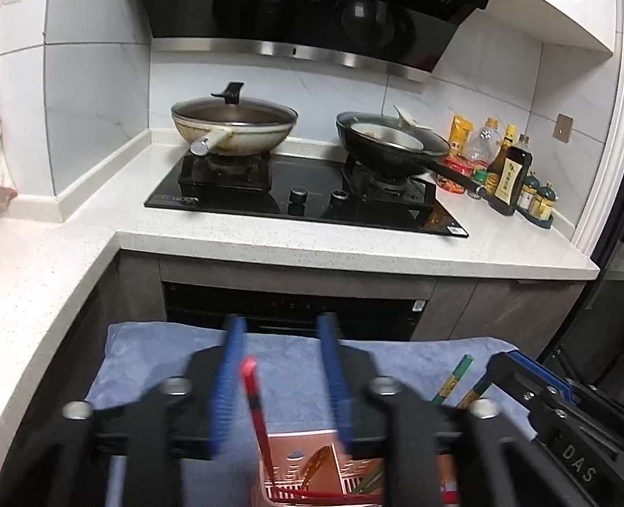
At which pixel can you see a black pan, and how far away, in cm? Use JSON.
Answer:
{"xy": [394, 146], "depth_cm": 73.3}

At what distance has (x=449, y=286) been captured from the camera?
725mm

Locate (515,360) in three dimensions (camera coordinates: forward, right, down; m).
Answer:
(0.158, 0.117, 0.061)

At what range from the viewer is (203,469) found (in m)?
0.300

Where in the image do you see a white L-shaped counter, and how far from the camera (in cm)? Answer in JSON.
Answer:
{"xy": [7, 274], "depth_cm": 37.7}

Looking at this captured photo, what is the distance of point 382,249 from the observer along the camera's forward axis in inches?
25.86

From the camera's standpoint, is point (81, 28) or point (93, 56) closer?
point (81, 28)

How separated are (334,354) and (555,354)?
4.312 ft

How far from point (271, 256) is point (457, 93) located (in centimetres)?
93.8

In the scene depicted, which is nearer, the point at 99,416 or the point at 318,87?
the point at 99,416

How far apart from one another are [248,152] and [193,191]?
0.155 meters

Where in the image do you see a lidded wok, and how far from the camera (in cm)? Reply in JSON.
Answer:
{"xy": [232, 127], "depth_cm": 65.6}

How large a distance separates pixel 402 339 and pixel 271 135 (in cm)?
59.4

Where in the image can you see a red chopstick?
(254,405)

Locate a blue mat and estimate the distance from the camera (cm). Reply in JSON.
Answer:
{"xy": [148, 367], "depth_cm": 39.4}

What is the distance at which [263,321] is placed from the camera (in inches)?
28.53

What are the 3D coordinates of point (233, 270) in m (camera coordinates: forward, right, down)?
(0.634, -0.152, 0.033)

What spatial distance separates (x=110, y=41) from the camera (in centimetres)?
57.6

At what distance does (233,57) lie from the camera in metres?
0.902

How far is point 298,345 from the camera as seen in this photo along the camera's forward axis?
0.481 m

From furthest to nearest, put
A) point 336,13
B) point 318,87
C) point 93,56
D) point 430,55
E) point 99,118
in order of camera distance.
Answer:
1. point 318,87
2. point 430,55
3. point 336,13
4. point 99,118
5. point 93,56

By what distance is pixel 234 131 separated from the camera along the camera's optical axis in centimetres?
66.1
